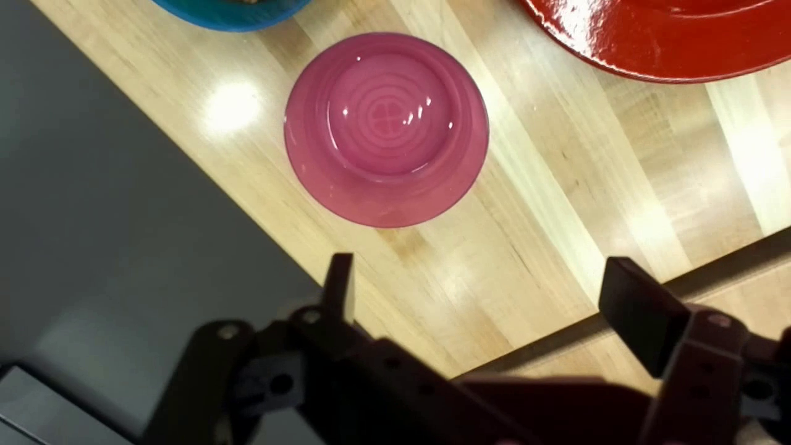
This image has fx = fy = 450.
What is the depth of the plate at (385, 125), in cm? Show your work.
Physical size ~ 12.6 cm
Edges: (386, 33), (386, 227)
Apparent size = 227 - 33 = 194 px
Depth = focal length * physical size / apparent size = 450 * 12.6 / 194 = 29.2 cm
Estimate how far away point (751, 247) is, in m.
0.347
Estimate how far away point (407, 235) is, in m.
0.347
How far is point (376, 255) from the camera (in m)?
0.357
